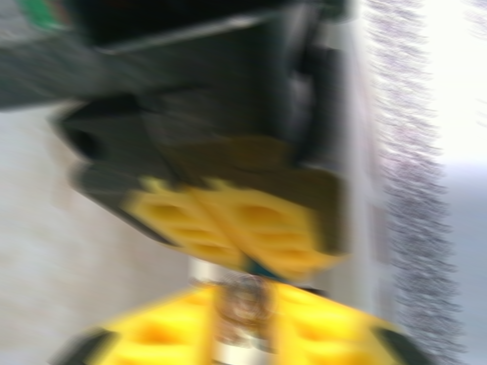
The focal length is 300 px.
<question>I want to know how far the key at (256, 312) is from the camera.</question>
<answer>Looking through the camera, the key at (256, 312) is about 94 millimeters away.</answer>
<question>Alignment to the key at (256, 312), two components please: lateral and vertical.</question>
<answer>Relative to where the gripper currently aims, the key at (256, 312) lies 3 millimeters right and 5 millimeters down.</answer>
